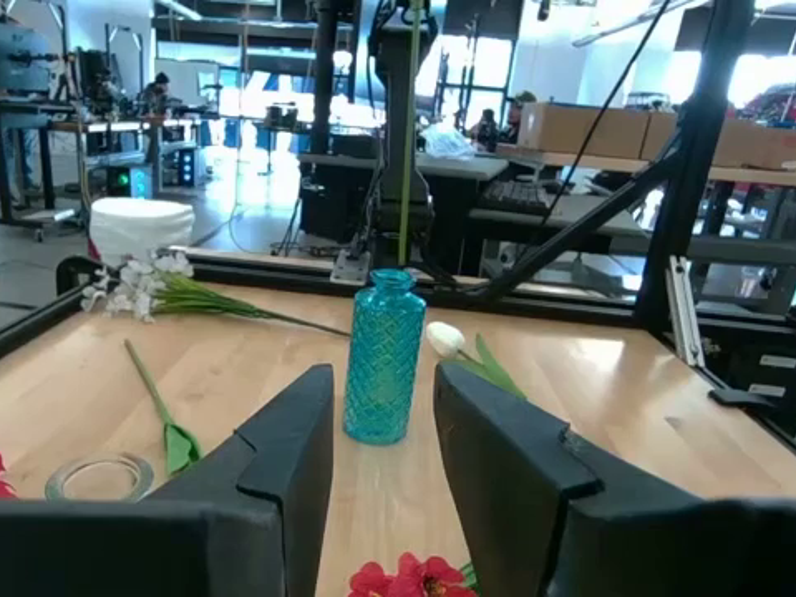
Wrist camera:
(1) Guess the length of the blue vase @ 390,309.
Solution: about 13.7 cm
(2) Determine the physical width of the blue vase @ 390,309.
Solution: about 4.9 cm
